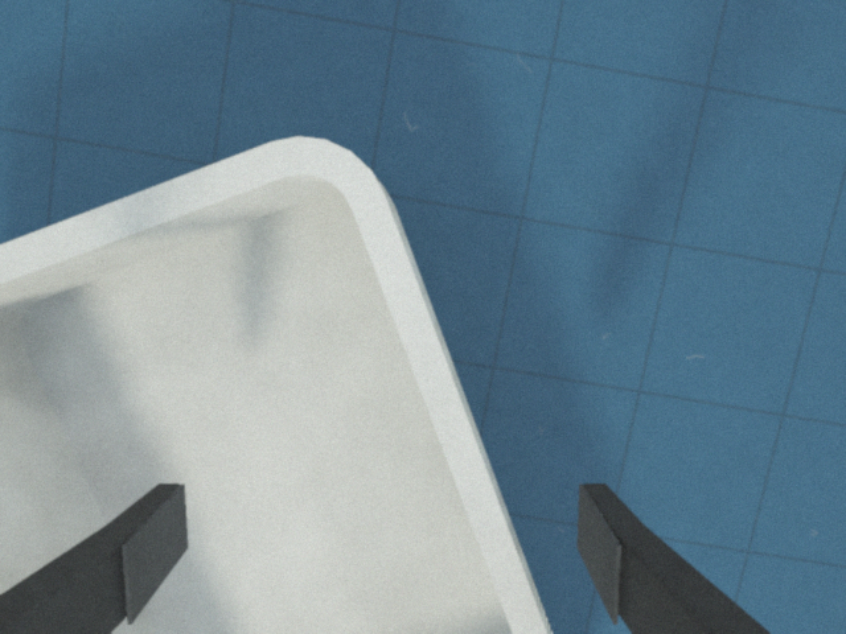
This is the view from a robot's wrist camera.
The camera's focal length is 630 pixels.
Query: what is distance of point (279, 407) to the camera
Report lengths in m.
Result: Approx. 0.190 m
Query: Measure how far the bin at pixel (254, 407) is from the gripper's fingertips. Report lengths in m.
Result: Approx. 0.062 m
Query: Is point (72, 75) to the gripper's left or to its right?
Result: Left
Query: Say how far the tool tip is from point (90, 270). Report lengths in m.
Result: Approx. 0.095 m
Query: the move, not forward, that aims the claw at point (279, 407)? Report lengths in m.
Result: Left by 0.034 m, up by 0.013 m
